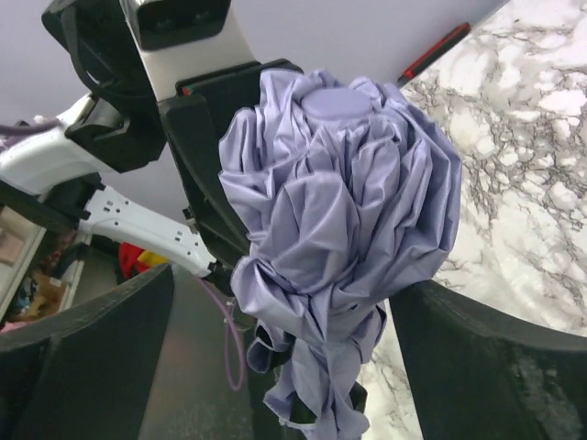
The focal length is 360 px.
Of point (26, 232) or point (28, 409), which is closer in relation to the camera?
point (28, 409)

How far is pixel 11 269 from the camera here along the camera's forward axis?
204.8 centimetres

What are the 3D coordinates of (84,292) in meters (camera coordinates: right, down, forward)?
(-1.382, 0.465, 2.336)

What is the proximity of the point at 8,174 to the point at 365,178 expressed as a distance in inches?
17.71

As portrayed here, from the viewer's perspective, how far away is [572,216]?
15.61 inches

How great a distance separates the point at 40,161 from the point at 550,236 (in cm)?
55.6

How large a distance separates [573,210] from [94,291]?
2.628 meters

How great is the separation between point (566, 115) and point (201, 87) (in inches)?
19.33

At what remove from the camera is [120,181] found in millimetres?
794

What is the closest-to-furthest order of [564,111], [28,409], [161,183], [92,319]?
[28,409] → [92,319] → [564,111] → [161,183]

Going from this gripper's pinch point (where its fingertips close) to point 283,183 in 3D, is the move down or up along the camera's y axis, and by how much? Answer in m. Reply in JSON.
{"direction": "up", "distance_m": 0.030}

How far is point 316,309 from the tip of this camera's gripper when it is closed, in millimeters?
43

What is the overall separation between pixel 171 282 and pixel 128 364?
41 millimetres

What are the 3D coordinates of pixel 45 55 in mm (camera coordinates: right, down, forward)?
(-423, -281, 601)

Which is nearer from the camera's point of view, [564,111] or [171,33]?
[171,33]

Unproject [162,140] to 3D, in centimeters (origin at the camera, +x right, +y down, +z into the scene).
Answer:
(-11.0, -6.7, 29.6)

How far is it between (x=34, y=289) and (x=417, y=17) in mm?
2395

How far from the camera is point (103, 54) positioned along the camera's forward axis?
0.217 metres

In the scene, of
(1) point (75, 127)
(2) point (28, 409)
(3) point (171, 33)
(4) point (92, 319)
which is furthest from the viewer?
(1) point (75, 127)

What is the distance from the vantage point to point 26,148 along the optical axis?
1.183 ft

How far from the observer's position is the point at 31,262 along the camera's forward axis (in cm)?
214.5

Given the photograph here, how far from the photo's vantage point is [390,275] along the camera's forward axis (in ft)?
0.354

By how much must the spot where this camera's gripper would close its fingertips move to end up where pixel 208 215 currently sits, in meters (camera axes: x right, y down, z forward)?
(-0.046, -0.023, 0.065)

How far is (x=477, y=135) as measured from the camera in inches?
21.11

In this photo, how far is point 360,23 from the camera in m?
0.672

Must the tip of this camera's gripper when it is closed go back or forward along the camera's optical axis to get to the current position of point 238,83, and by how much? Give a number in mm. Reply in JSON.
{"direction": "forward", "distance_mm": 35}
